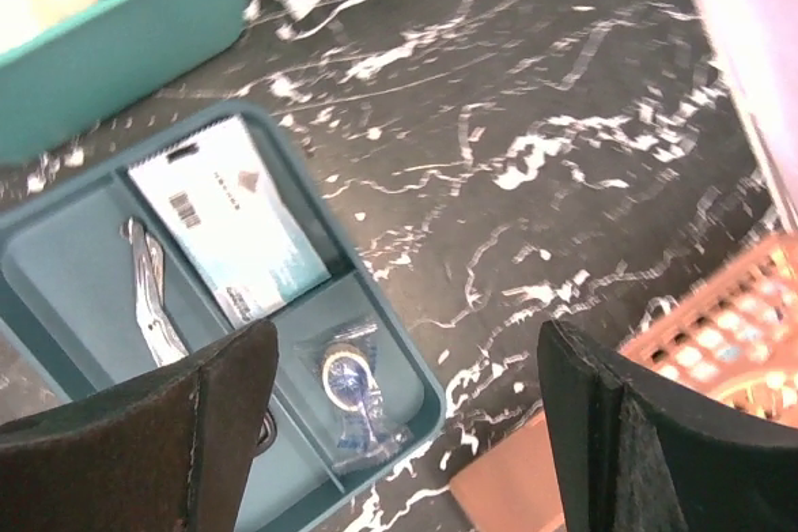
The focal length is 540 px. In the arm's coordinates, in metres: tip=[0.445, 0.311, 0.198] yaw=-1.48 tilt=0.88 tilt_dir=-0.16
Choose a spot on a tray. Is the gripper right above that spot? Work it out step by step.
Tray: at (64, 255)
Going straight down, the gripper lands at: (329, 287)
Gap right in the picture ≈ -0.132 m
Gap up in the picture ≈ 0.018 m
Picture right, in the arm's axes = (cos(yaw), sin(yaw)) = (cos(-1.48), sin(-1.48)) = (0.091, -0.996)
Picture up, in the arm's axes = (-sin(yaw), cos(yaw)) = (0.996, 0.091)
Move = gap right × picture right + gap up × picture up = -0.132 × (0.091, -0.996) + 0.018 × (0.996, 0.091) = (0.006, 0.133) m
Goal = tip + move = (0.445, 0.311) + (0.006, 0.133) = (0.451, 0.444) m
Distance to move = √(0.006² + 0.133²) = 0.133 m
Lined up (within 0.02 m)? 0.133 ≥ 0.02, so no
